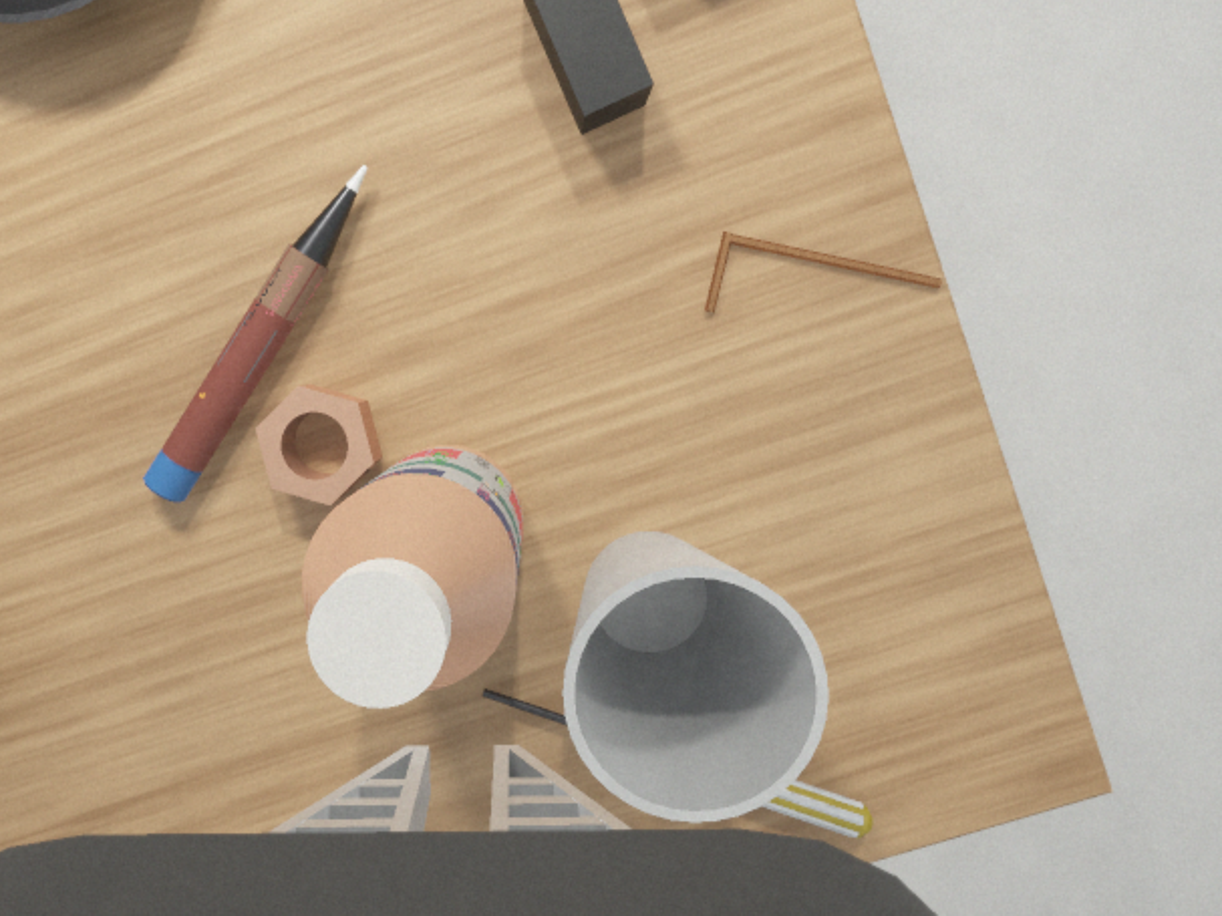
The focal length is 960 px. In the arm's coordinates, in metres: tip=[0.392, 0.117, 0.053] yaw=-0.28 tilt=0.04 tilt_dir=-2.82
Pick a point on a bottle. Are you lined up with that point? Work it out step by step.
Bottle: at (417, 560)
Where the gripper would land: (489, 632)
Gap right in the image ≈ -0.015 m
Gap up in the image ≈ 0.023 m
Image right, in the arm's axes = (cos(yaw), sin(yaw)) = (cos(-0.28), sin(-0.28)) = (0.961, -0.276)
Image up, in the arm's axes = (-sin(yaw), cos(yaw)) = (0.276, 0.961)
Move = gap right · image right + gap up · image up = -0.015 · (0.961, -0.276) + 0.023 · (0.276, 0.961) = (-0.008, 0.026) m
New position = tip + move = (0.392, 0.117) + (-0.008, 0.026) = (0.384, 0.143) m
Length of the move = √((-0.008)² + 0.026²) = 0.027 m
Lined up (within 0.02 m)? 0.027 ≥ 0.02, so no
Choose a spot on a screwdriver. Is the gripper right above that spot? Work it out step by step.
Screwdriver: at (790, 804)
Where the gripper would land: (489, 632)
Gap right in the image ≈ 0.101 m
Gap up in the image ≈ -0.095 m
Image right, in the arm's axes = (cos(yaw), sin(yaw)) = (cos(-0.28), sin(-0.28)) = (0.961, -0.276)
Image up, in the arm's axes = (-sin(yaw), cos(yaw)) = (0.276, 0.961)
Move = gap right · image right + gap up · image up = 0.101 · (0.961, -0.276) + (-0.095) · (0.276, 0.961) = (0.071, -0.119) m
New position = tip + move = (0.392, 0.117) + (0.071, -0.119) = (0.463, -0.002) m
Length of the move = √(0.071² + (-0.119)²) = 0.139 m
Lined up (within 0.02 m)? 0.139 ≥ 0.02, so no
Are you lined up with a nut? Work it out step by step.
Nut: at (286, 453)
Where the gripper would land: (489, 632)
Gap right in the image ≈ -0.079 m
Gap up in the image ≈ 0.037 m
Image right, in the arm's axes = (cos(yaw), sin(yaw)) = (cos(-0.28), sin(-0.28)) = (0.961, -0.276)
Image up, in the arm's axes = (-sin(yaw), cos(yaw)) = (0.276, 0.961)
Move = gap right · image right + gap up · image up = -0.079 · (0.961, -0.276) + 0.037 · (0.276, 0.961) = (-0.066, 0.057) m
New position = tip + move = (0.392, 0.117) + (-0.066, 0.057) = (0.326, 0.174) m
Length of the move = √((-0.066)² + 0.057²) = 0.087 m
Lined up (within 0.02 m)? 0.087 ≥ 0.02, so no
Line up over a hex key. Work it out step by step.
Hex key: at (808, 256)
Where the gripper would land: (489, 632)
Gap right in the image ≈ 0.111 m
Gap up in the image ≈ 0.103 m
Image right, in the arm's axes = (cos(yaw), sin(yaw)) = (cos(-0.28), sin(-0.28)) = (0.961, -0.276)
Image up, in the arm's axes = (-sin(yaw), cos(yaw)) = (0.276, 0.961)
Move = gap right · image right + gap up · image up = 0.111 · (0.961, -0.276) + 0.103 · (0.276, 0.961) = (0.135, 0.068) m
New position = tip + move = (0.392, 0.117) + (0.135, 0.068) = (0.527, 0.185) m
Length of the move = √(0.135² + 0.068²) = 0.151 m
Lined up already (within 0.02 m)? 0.151 ≥ 0.02, so no
